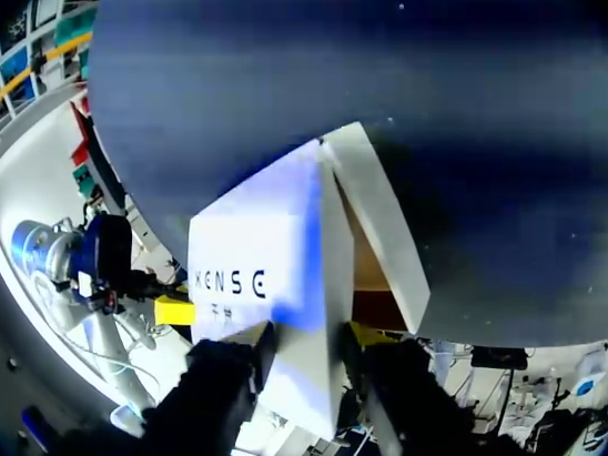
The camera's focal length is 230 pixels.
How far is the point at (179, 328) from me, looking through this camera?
Approximately 166.3 centimeters.
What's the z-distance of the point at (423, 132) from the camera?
Approximately 10.2 centimeters.
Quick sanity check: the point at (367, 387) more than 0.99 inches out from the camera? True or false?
True.
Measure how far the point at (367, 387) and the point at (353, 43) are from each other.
Approximately 14.9 centimeters.
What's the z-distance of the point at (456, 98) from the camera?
Approximately 8.0 centimeters.
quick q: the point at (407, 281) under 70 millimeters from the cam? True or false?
False.
